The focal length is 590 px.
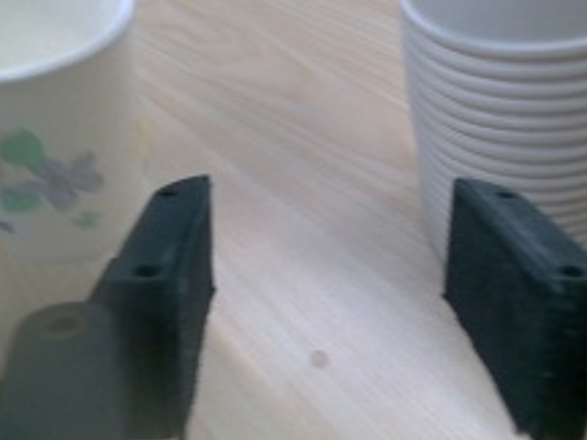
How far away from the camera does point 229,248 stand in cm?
24.8

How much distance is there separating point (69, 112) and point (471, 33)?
0.322 feet

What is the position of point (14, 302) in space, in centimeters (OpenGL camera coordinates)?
(-12.3, -3.6, -25.9)

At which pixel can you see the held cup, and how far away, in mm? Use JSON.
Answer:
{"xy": [9, 93], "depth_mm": 131}

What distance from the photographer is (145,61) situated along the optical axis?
363mm

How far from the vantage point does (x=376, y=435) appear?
0.606 feet

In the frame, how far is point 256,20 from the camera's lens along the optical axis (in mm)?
363

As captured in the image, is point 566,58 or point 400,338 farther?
point 400,338

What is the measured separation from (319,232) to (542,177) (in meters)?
0.102

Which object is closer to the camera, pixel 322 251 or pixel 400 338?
pixel 400 338

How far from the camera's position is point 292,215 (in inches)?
9.86

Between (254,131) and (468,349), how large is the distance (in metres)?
0.151

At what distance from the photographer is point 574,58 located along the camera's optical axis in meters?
0.130

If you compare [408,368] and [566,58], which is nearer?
[566,58]

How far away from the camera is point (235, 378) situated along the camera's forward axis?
208 mm

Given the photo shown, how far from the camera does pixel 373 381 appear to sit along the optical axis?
19.6 cm

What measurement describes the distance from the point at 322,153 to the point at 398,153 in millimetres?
35

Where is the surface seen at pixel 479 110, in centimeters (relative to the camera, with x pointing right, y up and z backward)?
(4.7, 2.8, -14.9)
